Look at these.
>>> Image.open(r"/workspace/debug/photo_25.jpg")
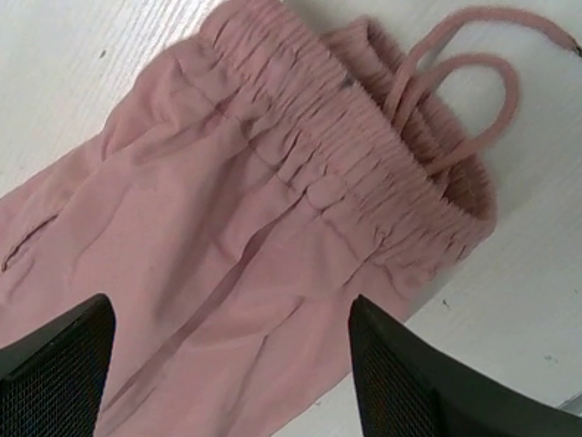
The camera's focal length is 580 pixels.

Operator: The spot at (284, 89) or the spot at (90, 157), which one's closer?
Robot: The spot at (284, 89) is closer.
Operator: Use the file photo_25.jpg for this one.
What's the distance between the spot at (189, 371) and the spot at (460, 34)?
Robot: Roughly 21.2 centimeters.
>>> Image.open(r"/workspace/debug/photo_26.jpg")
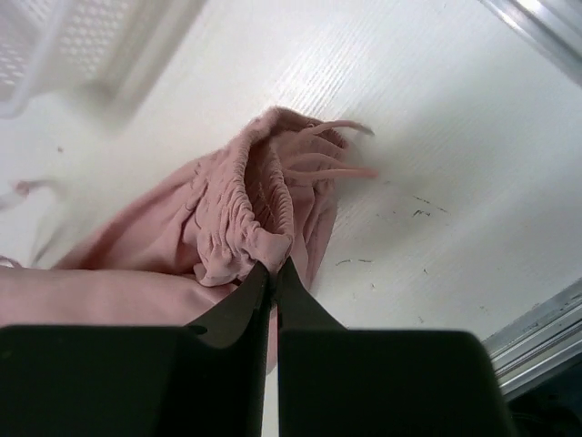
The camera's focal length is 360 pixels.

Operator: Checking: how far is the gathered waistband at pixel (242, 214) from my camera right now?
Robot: Close to 15.2 centimeters.
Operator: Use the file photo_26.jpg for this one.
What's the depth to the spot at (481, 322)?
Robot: That's 32.1 centimeters.
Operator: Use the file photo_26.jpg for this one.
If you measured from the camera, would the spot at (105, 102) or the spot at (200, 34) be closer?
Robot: Should be the spot at (200, 34).
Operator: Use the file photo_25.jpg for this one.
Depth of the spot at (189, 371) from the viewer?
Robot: Roughly 30.6 centimeters.
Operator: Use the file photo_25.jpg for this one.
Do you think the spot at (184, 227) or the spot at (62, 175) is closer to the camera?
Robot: Going with the spot at (184, 227).
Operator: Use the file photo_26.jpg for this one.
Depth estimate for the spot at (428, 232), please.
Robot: I'd say 31.8 centimeters.
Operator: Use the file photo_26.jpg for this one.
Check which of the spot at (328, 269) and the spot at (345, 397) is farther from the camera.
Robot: The spot at (328, 269) is the farther one.
